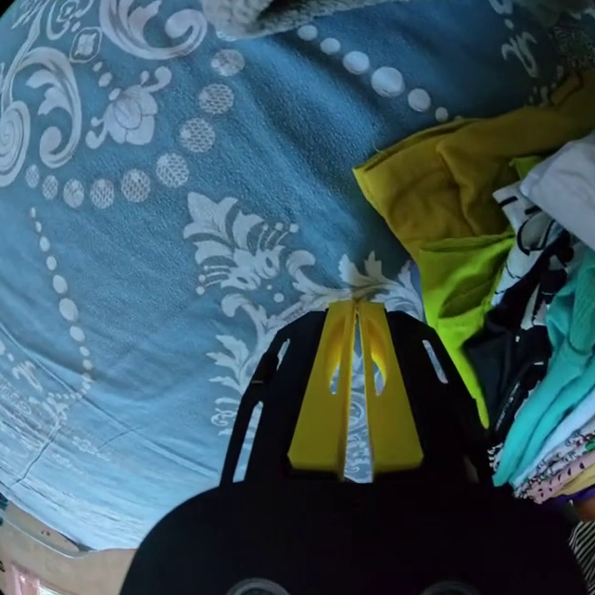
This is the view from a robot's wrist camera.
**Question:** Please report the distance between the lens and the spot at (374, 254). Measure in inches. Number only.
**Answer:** 7

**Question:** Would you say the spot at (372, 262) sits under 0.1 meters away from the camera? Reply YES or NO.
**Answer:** NO.

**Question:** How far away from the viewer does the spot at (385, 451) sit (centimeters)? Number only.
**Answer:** 6

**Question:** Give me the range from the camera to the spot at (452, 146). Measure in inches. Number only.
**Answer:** 5

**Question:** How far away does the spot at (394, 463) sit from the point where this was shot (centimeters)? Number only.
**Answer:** 6

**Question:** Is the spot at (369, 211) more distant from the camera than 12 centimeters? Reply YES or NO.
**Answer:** YES.

